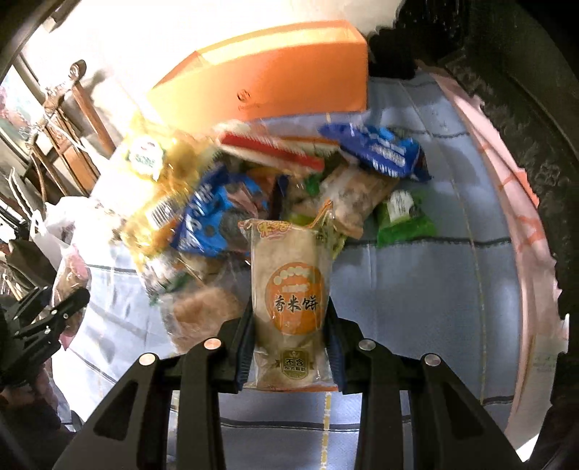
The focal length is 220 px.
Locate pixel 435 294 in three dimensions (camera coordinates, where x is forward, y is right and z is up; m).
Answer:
(0.163, 0.127, -0.042)

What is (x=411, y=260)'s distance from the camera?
180 mm

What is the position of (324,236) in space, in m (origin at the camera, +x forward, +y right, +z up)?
(0.092, 0.014, 0.004)

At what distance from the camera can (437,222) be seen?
0.615 ft

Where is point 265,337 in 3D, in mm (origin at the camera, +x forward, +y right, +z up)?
(90, -11, -39)

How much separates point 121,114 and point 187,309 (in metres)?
0.78

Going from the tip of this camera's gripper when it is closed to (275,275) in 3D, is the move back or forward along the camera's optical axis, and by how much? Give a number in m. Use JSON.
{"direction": "back", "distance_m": 0.039}

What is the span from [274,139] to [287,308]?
125 millimetres

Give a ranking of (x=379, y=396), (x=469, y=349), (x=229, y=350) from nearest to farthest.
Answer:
(x=379, y=396)
(x=229, y=350)
(x=469, y=349)

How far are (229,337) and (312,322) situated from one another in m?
0.03

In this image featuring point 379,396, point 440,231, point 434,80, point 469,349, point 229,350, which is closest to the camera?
point 379,396

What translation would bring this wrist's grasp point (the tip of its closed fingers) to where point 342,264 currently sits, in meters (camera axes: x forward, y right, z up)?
(0.062, 0.044, 0.020)

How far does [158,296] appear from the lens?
0.21 m

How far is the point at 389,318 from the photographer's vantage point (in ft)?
0.54

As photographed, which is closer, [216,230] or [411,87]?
[216,230]

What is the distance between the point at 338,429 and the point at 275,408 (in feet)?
0.18

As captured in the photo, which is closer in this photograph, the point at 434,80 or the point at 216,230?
the point at 216,230

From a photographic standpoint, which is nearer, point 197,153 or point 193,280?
point 197,153

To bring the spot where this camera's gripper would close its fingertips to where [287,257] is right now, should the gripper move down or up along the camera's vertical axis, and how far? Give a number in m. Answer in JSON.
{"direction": "up", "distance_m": 0.032}

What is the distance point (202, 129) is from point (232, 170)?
22.2 centimetres

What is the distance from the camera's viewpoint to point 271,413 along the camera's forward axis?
14.9cm

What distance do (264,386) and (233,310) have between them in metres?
0.08

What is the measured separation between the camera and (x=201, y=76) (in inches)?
8.66

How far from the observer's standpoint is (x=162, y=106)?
260 millimetres

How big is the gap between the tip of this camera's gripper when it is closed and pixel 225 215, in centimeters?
9.0

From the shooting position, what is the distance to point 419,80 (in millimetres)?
287

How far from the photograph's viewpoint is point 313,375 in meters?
0.09
